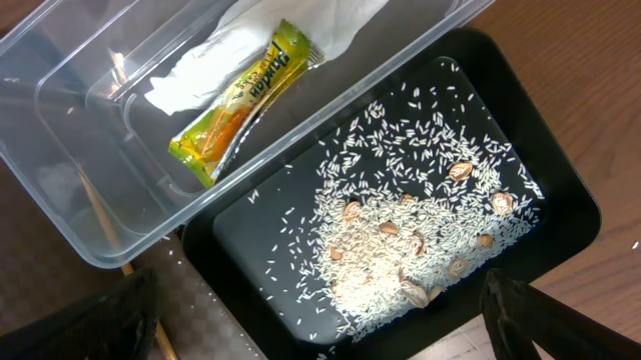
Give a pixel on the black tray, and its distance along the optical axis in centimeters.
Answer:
(530, 140), 24.7 centimeters

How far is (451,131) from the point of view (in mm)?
266

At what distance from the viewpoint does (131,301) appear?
0.085 m

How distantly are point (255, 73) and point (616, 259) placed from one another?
335mm

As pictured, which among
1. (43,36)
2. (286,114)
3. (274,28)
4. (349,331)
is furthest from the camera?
(349,331)

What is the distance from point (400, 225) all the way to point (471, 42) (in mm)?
150

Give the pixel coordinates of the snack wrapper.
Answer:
(240,100)

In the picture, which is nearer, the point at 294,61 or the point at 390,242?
the point at 294,61

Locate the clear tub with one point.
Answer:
(60,110)

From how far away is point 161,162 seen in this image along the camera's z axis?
27.5cm

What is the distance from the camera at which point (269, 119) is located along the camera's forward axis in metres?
0.267

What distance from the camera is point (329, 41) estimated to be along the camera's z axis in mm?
241

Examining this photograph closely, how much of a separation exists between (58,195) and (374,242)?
8.71 inches

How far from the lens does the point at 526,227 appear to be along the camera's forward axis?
273 mm

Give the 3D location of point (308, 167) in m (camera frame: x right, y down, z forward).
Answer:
(-0.007, -0.009, 0.273)

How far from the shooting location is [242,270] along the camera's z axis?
287 mm

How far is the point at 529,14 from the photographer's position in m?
0.254

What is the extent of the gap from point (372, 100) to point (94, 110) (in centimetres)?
22.3

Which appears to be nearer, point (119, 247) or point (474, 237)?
point (119, 247)

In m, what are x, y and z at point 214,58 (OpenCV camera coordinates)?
(-0.076, -0.089, 0.238)
